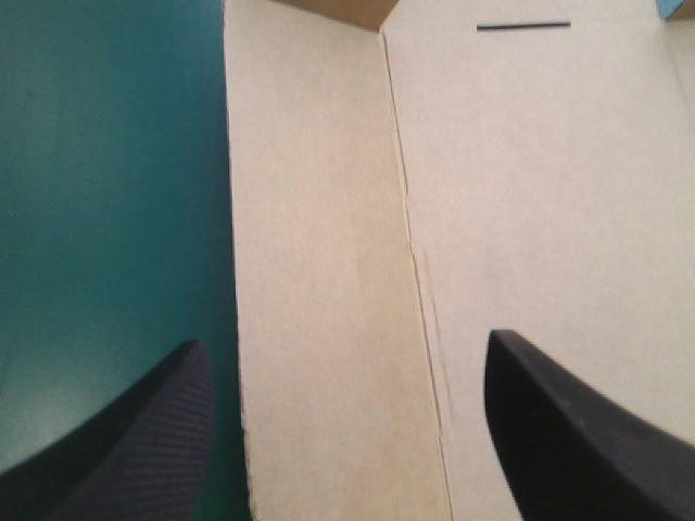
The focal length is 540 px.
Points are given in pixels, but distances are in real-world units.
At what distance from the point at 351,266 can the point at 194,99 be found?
5.18 inches

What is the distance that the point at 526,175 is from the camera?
1.011ft

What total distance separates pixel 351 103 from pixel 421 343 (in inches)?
5.52

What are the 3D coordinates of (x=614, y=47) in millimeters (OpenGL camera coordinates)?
(169, 117, -339)

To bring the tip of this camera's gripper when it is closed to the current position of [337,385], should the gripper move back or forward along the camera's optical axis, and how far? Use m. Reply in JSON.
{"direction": "forward", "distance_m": 0.137}

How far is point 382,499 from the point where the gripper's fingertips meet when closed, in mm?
164

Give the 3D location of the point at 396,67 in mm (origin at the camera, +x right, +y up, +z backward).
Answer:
(32, 100, -323)

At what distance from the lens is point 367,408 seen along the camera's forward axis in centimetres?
26.3

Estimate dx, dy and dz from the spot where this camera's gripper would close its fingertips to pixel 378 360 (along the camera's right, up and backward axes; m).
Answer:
(0.016, -0.033, -0.151)

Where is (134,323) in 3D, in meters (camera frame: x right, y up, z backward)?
(-0.104, -0.045, -0.268)

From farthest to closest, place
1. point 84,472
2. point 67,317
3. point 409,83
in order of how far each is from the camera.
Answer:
point 409,83 → point 67,317 → point 84,472

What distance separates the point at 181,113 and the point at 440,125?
14.8 centimetres

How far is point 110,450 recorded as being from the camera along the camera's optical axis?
75mm

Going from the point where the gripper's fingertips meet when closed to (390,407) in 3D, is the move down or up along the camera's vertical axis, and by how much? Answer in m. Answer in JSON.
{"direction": "down", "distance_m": 0.054}

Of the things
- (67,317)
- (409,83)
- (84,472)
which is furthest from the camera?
(409,83)

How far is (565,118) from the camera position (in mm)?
321

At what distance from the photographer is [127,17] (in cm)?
31.9

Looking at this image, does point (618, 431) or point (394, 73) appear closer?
point (618, 431)

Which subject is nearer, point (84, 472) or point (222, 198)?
point (84, 472)

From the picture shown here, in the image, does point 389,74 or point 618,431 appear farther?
point 389,74

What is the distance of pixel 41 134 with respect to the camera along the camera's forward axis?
293 mm

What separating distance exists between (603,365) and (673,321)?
0.048 m

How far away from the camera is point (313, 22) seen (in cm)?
30.8

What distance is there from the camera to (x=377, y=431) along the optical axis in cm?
26.2

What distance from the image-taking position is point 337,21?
12.49 inches

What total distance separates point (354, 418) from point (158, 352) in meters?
0.101

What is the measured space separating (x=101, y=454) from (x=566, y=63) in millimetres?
338
